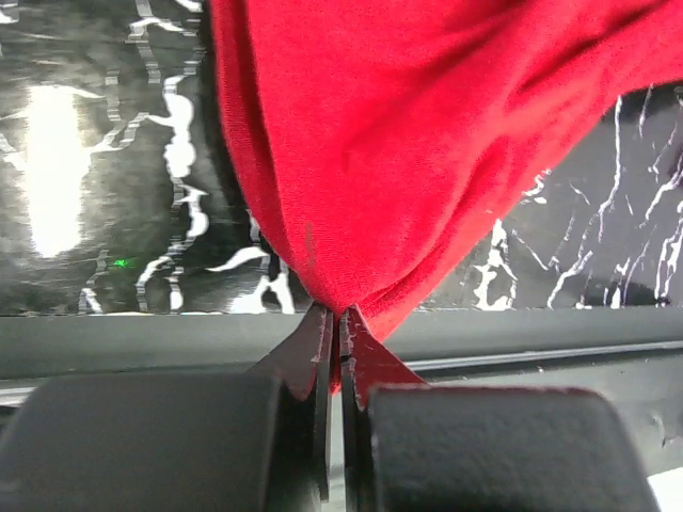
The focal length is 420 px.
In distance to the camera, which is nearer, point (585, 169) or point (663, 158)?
point (585, 169)

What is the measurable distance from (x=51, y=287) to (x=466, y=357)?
0.685 feet

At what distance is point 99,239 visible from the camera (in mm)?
151

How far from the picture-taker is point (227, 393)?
0.040 meters

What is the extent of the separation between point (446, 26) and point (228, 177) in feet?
0.356

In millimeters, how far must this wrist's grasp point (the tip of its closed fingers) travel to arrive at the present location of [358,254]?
22

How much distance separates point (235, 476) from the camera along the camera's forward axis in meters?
0.040

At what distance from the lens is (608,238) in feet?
0.833

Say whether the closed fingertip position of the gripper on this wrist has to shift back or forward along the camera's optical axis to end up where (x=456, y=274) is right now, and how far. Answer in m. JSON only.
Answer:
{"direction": "forward", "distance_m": 0.068}

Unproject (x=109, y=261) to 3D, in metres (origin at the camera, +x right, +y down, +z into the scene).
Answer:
(-0.087, 0.001, 0.155)

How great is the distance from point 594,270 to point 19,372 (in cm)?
30.3

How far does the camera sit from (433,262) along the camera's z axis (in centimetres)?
17.8

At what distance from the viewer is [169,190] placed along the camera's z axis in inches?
6.10

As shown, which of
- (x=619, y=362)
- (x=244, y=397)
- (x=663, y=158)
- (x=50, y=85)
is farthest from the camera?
(x=619, y=362)

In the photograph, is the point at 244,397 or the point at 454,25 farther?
the point at 454,25

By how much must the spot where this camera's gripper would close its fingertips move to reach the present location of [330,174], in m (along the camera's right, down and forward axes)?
(-0.003, -0.052, 0.008)

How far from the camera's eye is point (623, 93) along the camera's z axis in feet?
0.684

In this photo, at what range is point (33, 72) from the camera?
130mm

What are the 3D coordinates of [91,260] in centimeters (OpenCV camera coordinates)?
(-9.3, 0.0, 15.2)

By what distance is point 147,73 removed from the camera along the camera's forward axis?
141 millimetres

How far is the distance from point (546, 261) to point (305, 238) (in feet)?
0.529

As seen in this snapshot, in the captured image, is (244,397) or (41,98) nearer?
(244,397)

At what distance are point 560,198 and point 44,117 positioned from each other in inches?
9.39

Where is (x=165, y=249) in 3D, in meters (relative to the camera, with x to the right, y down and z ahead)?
(-0.069, -0.004, 0.161)

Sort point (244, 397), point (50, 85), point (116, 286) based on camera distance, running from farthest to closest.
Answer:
point (116, 286) > point (50, 85) > point (244, 397)

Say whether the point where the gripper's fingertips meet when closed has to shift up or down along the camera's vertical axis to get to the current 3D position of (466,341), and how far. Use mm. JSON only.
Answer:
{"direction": "down", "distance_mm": 28}

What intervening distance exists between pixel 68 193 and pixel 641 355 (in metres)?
0.374
